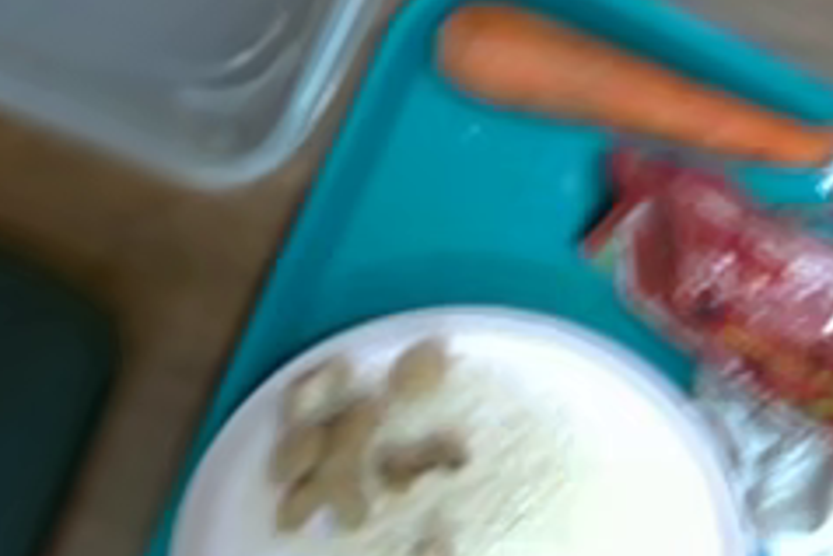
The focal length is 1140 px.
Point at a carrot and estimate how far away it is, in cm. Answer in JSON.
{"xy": [537, 68], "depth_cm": 33.7}
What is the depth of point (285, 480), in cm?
36.4
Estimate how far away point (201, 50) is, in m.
0.349
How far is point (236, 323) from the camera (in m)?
0.367
